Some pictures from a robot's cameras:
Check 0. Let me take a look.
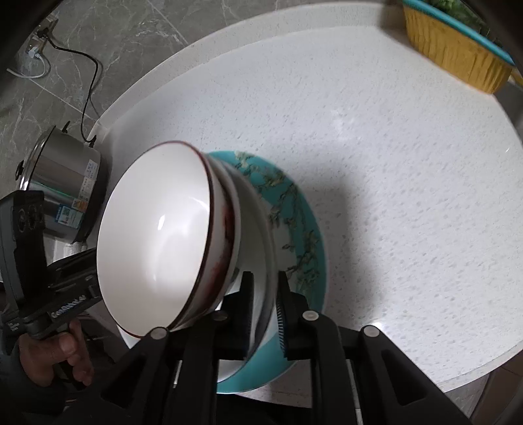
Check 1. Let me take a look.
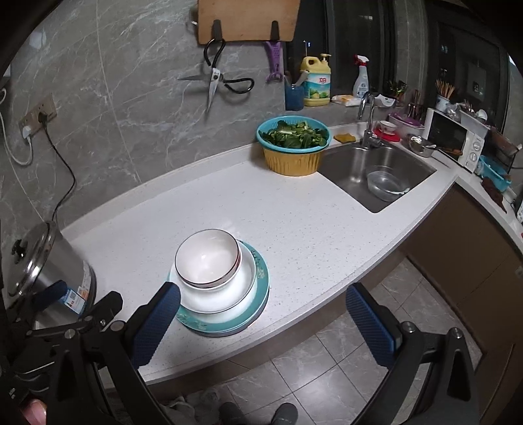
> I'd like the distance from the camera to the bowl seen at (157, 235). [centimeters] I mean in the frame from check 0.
roughly 15.9 cm
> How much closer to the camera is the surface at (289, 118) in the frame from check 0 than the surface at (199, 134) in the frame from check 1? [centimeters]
46.5 cm
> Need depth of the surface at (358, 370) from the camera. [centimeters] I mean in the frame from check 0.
roughly 5.6 cm
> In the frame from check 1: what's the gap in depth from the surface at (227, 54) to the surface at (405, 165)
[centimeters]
roughly 52.3 cm
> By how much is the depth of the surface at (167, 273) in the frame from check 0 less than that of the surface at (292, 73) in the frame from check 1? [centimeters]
56.7 cm
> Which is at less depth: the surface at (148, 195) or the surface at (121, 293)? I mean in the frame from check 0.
the surface at (121, 293)
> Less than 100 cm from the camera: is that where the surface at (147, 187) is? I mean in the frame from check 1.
yes
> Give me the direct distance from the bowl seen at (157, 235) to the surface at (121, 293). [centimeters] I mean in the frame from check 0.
roughly 6.0 cm
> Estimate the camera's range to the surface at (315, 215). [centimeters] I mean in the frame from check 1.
roughly 57.6 cm
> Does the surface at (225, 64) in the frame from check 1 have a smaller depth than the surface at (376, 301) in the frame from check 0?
no
